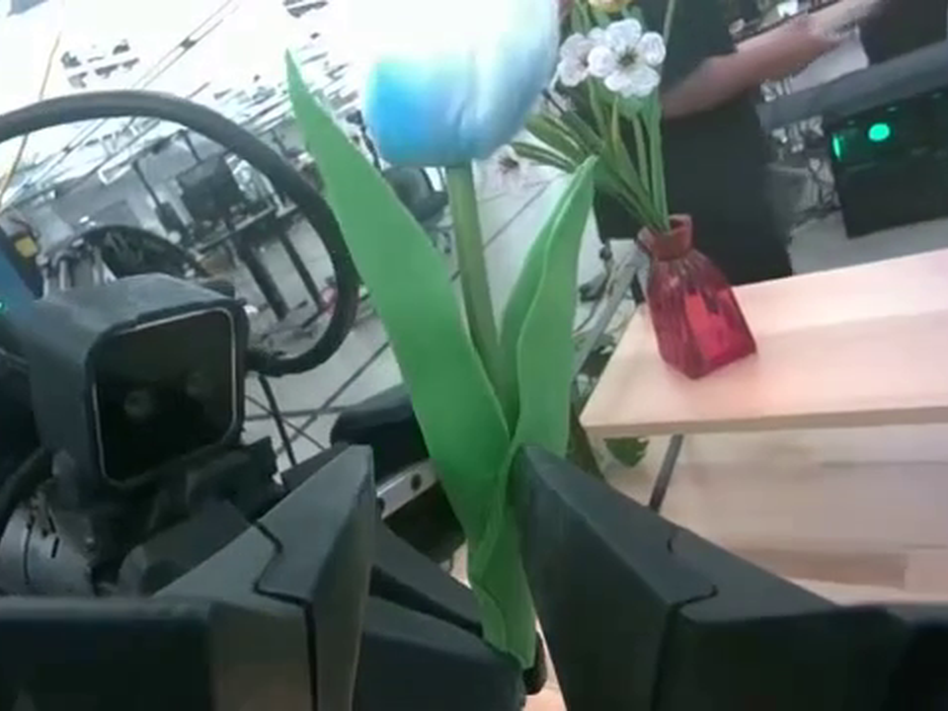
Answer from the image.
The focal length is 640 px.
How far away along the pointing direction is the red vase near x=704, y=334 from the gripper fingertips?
The red vase near x=704, y=334: 34.4 cm.
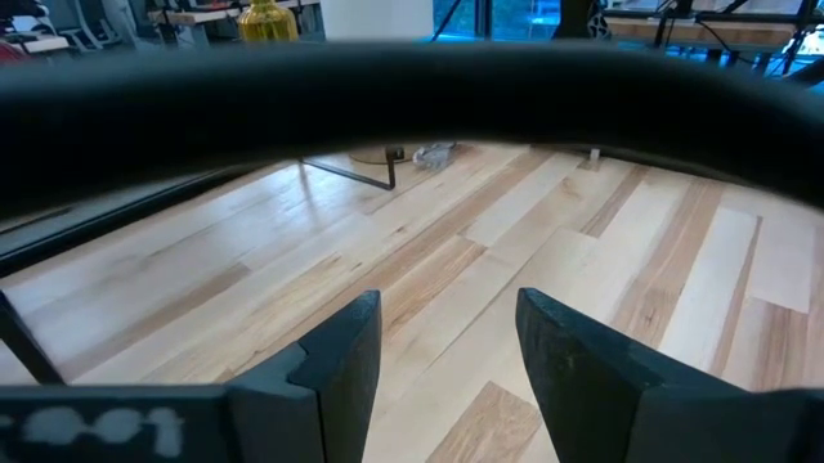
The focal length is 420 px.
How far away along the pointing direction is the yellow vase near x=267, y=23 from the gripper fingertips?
The yellow vase near x=267, y=23: 39.3 cm.
